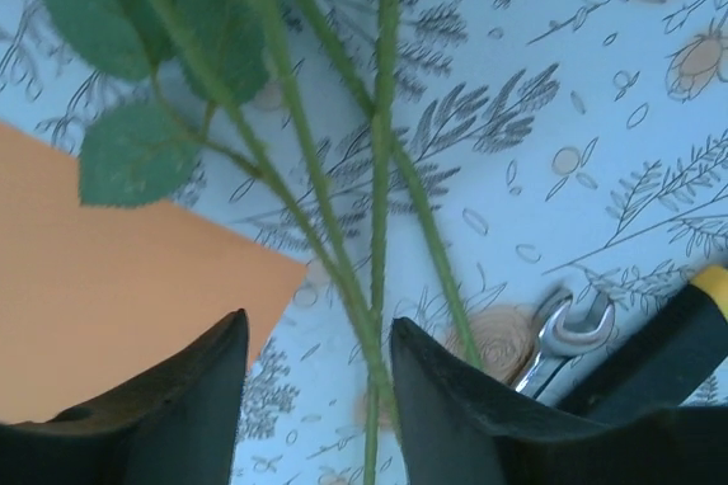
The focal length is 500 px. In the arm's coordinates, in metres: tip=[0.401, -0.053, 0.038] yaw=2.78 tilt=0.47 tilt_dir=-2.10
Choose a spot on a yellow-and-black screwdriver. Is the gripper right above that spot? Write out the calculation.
Yellow-and-black screwdriver: at (677, 333)
Going straight down, the gripper lands at: (312, 285)
Offset right in the image: about 0.137 m
Offset up in the image: about -0.021 m
Image right, in the arm's axes = (cos(yaw), sin(yaw)) = (cos(2.78), sin(2.78)) = (-0.935, 0.354)
Image up, in the arm's axes = (-sin(yaw), cos(yaw)) = (-0.354, -0.935)
Move = offset right * image right + offset up * image up = 0.137 * (-0.935, 0.354) + (-0.021) * (-0.354, -0.935) = (-0.121, 0.068) m
Target = tip + move = (0.401, -0.053) + (-0.121, 0.068) = (0.280, 0.015) m
Distance to move = sqrt((-0.121)^2 + 0.068^2) = 0.139 m
Lined up (within 0.02 m)? 0.139 >= 0.02, so no
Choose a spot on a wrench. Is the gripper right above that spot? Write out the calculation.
Wrench: at (566, 325)
Going straight down, the gripper lands at: (312, 285)
Offset right in the image: about 0.098 m
Offset up in the image: about -0.022 m
Image right, in the arm's axes = (cos(yaw), sin(yaw)) = (cos(2.78), sin(2.78)) = (-0.935, 0.354)
Image up, in the arm's axes = (-sin(yaw), cos(yaw)) = (-0.354, -0.935)
Move = offset right * image right + offset up * image up = 0.098 * (-0.935, 0.354) + (-0.022) * (-0.354, -0.935) = (-0.084, 0.055) m
Target = tip + move = (0.401, -0.053) + (-0.084, 0.055) = (0.317, 0.002) m
Distance to move = sqrt((-0.084)^2 + 0.055^2) = 0.100 m
Lined up (within 0.02 m)? 0.100 >= 0.02, so no
